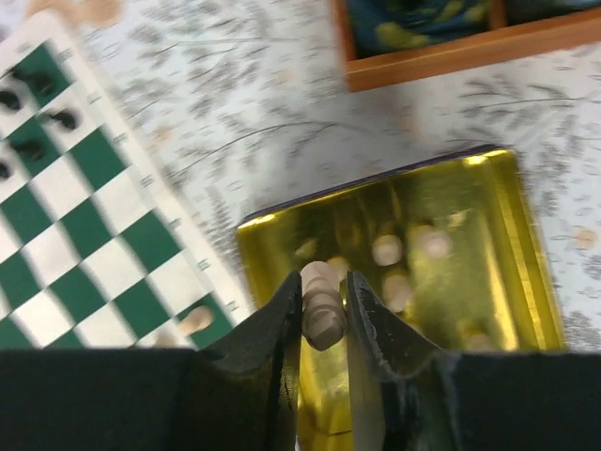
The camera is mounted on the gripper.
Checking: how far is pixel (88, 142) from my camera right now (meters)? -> 0.312
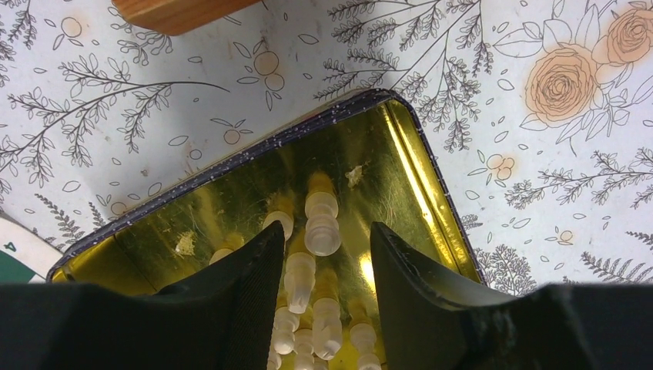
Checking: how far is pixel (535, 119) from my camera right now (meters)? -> 0.182
